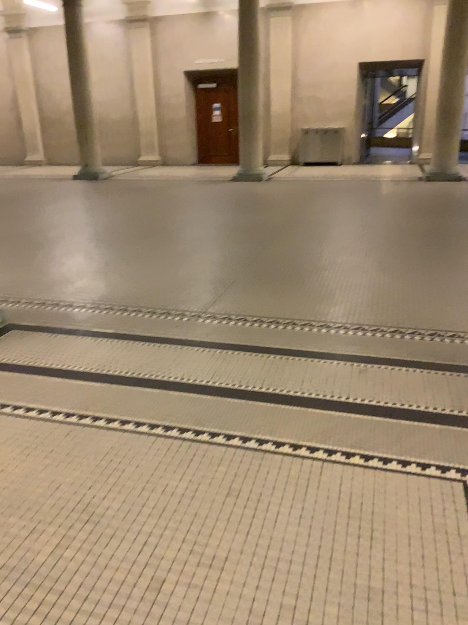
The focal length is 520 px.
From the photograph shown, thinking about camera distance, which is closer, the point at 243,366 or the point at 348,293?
the point at 243,366

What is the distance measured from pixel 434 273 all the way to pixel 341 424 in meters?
2.63

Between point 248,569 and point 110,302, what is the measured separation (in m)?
2.93

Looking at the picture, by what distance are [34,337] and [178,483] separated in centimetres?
202

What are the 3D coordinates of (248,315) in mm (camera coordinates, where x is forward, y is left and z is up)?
(4051, -122, -72)

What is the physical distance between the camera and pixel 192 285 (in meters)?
4.68

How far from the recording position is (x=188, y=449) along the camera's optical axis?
7.86ft

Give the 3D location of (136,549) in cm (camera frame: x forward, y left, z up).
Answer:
(187, 35, -88)

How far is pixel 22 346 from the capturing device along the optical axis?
357cm

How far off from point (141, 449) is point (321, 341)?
1.58m

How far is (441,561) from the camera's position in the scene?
179 cm

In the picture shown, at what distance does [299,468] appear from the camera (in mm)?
2238

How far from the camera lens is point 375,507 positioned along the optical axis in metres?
2.03

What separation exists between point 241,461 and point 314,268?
2978 mm

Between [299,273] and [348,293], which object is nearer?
[348,293]

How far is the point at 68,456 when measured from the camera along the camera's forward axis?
94.3 inches

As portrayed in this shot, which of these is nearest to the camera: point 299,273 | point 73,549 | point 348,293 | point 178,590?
point 178,590

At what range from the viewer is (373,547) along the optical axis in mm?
1857

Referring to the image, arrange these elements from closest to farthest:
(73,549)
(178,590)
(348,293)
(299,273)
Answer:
1. (178,590)
2. (73,549)
3. (348,293)
4. (299,273)

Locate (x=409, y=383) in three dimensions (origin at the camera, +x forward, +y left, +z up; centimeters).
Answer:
(295, -100, -44)

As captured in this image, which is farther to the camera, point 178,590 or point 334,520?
point 334,520

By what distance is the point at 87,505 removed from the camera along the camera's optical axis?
2088 mm

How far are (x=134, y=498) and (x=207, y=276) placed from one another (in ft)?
9.75
